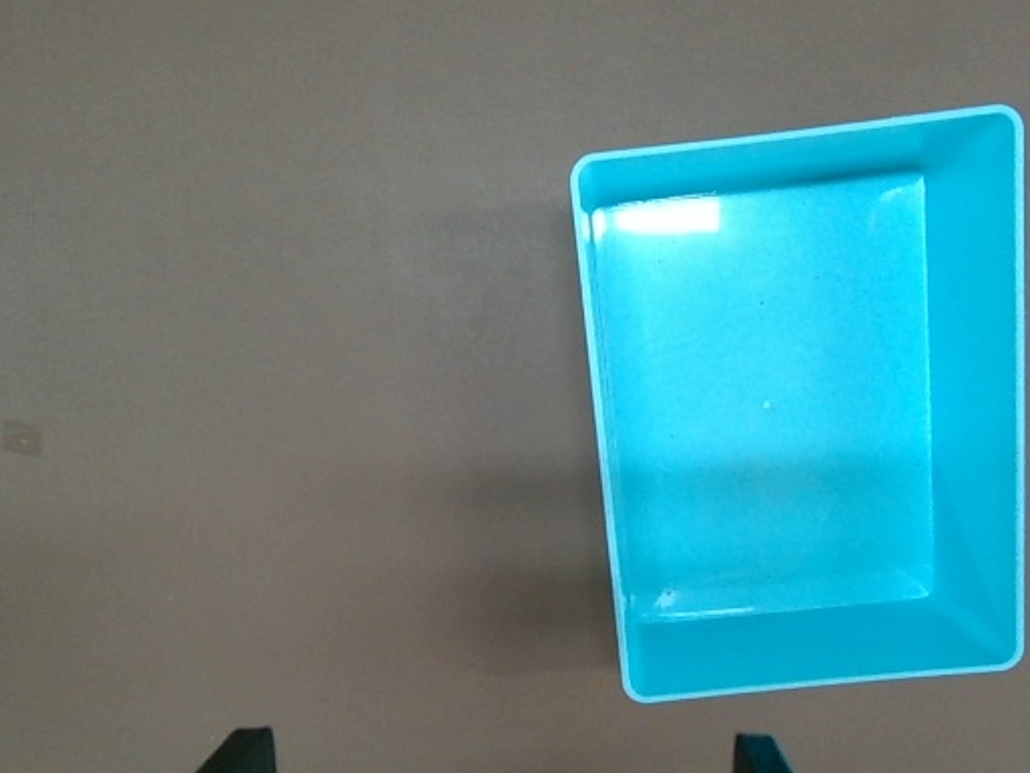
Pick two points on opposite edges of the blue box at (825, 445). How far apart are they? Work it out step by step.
Physical size: about 31.9 cm
Endpoints: (794, 134), (849, 681)
Size in the image = sqrt((849 - 794)^2 + (681 - 134)^2) = 550 px
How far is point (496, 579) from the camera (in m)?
0.563
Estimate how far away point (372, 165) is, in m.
0.516
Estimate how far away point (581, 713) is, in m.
0.579
